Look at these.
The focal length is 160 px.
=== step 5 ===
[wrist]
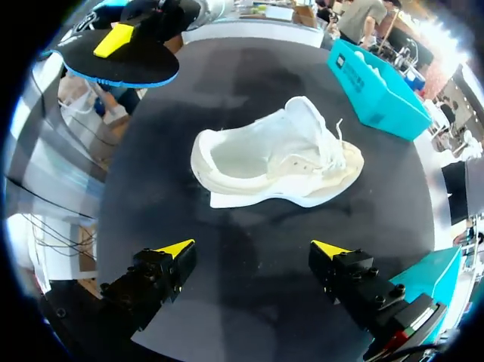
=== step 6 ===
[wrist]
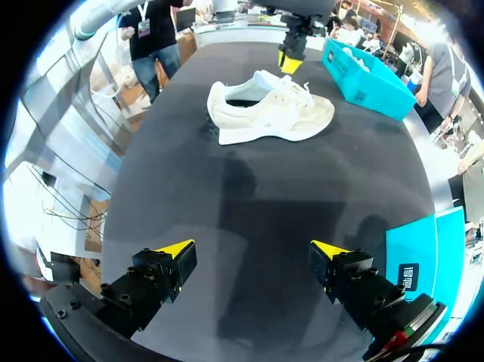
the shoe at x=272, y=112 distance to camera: 0.264 m
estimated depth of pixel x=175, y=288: 0.073 m
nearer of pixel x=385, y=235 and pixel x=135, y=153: Pixel x=385, y=235
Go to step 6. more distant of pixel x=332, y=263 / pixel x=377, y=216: Pixel x=377, y=216
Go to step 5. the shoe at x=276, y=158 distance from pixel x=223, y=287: 0.221 m
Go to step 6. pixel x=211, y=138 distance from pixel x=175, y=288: 0.313 m
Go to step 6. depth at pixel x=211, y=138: 0.334 m
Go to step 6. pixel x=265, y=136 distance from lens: 0.337 m
